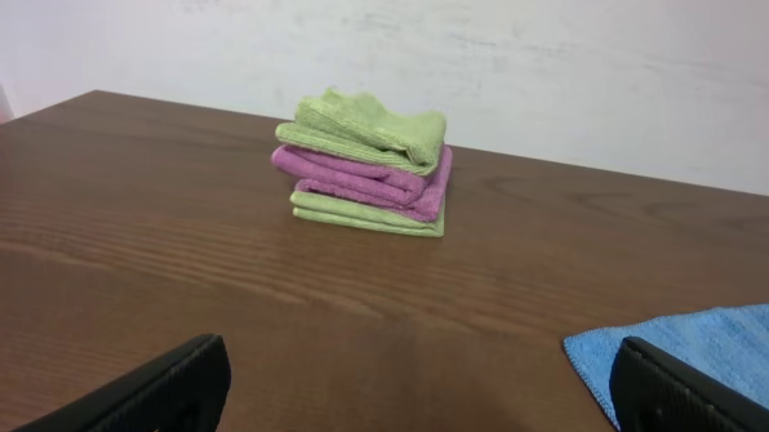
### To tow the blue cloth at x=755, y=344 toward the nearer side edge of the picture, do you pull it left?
No.

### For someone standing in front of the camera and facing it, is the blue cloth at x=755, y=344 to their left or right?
Left.

